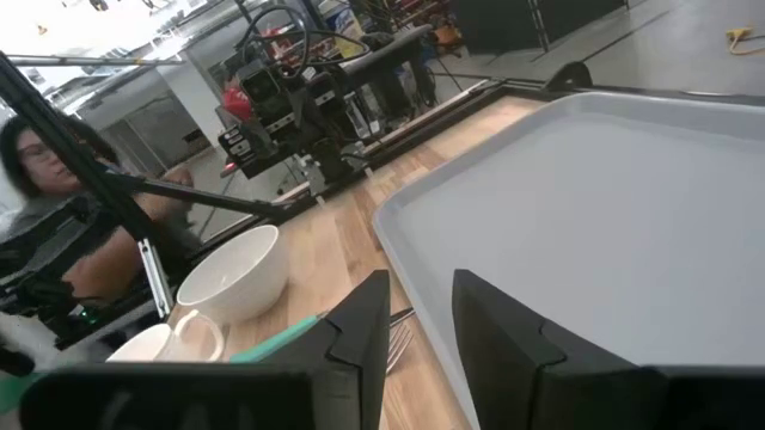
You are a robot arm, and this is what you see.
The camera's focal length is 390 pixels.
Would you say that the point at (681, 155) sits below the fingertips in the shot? no
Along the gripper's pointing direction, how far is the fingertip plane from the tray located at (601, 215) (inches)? ~9.3 in
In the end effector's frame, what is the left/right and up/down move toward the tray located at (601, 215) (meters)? 0.190 m right, 0.068 m down
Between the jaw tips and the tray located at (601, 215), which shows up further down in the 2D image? the jaw tips
